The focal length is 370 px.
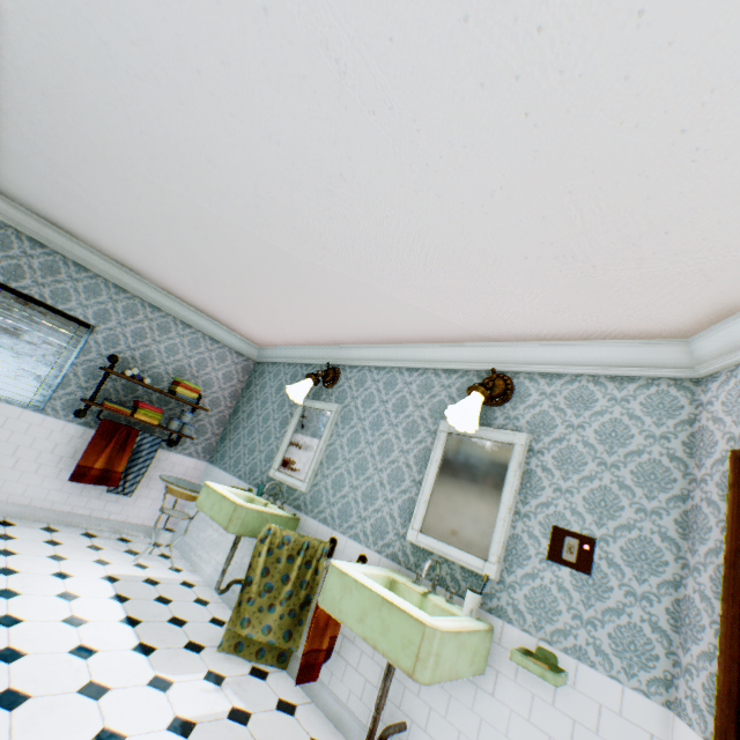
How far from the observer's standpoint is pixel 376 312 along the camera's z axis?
355cm

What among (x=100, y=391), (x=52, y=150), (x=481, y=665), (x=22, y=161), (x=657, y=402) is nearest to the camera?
(x=481, y=665)

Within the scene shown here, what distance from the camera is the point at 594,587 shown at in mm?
2170

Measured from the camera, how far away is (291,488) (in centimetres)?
426

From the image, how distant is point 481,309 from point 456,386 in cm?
85

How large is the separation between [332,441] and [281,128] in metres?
3.05

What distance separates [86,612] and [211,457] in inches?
113

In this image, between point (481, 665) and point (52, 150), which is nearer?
point (481, 665)

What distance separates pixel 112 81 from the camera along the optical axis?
204cm

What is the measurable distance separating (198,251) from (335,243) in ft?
5.71

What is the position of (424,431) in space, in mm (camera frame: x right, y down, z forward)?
(510, 574, 3436)

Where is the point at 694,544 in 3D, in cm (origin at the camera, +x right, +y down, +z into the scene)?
(171, 92, 195)

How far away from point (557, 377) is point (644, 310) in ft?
2.55

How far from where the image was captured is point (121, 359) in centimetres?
494

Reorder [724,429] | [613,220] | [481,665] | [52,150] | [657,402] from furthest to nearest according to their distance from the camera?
[52,150] → [657,402] → [481,665] → [724,429] → [613,220]

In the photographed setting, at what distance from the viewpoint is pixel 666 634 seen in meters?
1.91

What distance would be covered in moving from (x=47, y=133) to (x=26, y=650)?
354 cm

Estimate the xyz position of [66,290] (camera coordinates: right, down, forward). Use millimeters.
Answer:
(-3701, -966, 4512)

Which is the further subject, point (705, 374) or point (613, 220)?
point (705, 374)

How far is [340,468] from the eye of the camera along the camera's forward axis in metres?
3.91

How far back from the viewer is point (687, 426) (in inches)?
88.0

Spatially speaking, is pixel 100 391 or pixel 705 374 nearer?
pixel 705 374

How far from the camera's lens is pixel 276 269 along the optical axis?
3443 mm
